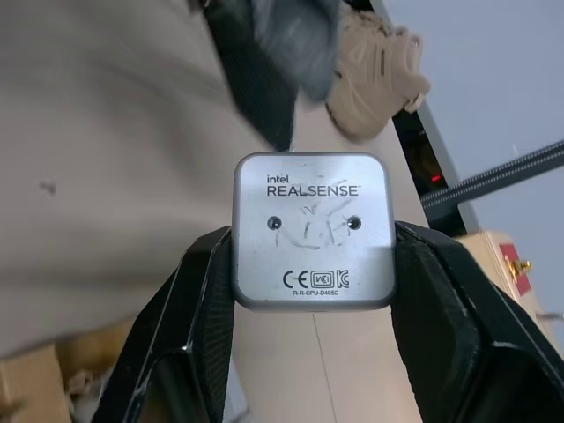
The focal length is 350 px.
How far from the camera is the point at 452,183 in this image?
2.672 feet

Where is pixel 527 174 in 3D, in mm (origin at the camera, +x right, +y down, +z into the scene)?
(523, -71, 727)

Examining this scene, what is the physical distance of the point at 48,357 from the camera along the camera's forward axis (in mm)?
135

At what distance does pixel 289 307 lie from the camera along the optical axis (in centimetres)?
8.6

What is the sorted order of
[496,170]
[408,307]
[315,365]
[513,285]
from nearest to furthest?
[408,307], [315,365], [513,285], [496,170]

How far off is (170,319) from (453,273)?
5.4cm

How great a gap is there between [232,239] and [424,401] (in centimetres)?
5.7

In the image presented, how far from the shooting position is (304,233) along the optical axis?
9.0cm

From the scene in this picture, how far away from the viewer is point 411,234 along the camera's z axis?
0.290 ft

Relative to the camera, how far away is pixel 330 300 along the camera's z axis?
8.5 cm

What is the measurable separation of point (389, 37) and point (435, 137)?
437mm

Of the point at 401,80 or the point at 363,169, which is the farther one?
the point at 401,80

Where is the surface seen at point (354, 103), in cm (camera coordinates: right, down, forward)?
(10.3, -14.2, 47.3)

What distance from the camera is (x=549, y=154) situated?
27.81 inches

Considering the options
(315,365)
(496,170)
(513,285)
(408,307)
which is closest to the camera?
(408,307)

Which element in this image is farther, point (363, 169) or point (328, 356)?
point (328, 356)

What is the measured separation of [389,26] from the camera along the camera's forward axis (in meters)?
0.498

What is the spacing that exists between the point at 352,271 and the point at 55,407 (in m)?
0.126

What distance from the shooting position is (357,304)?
0.280 ft

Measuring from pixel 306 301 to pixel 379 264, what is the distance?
0.021 metres

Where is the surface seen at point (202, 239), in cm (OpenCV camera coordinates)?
(-2.0, 0.8, 9.0)

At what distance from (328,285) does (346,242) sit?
0.012 meters
